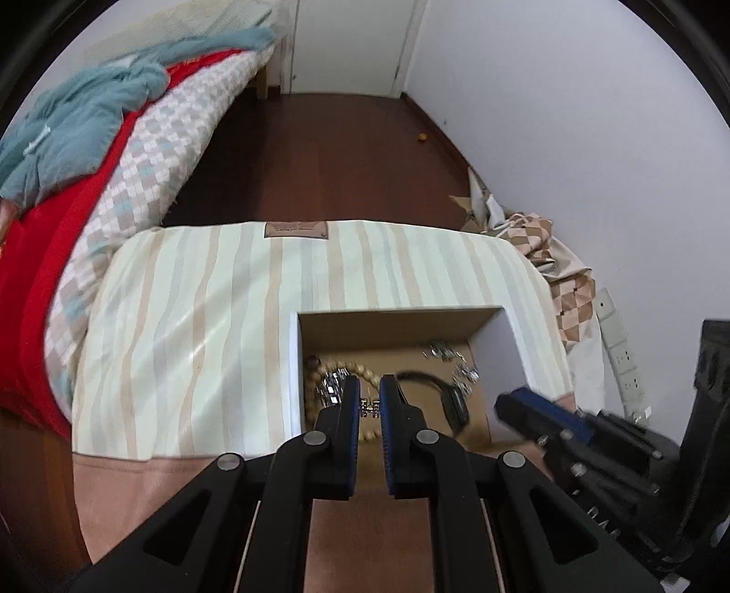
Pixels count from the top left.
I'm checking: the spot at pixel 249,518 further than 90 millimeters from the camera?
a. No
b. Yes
a
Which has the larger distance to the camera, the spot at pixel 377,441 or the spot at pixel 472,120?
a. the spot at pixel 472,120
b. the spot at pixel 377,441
a
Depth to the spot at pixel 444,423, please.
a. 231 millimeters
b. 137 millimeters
a
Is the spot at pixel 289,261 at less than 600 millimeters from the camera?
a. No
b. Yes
b
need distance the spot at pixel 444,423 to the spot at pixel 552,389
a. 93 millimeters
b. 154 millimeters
b
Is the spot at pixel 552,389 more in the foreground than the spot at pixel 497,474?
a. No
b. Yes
a
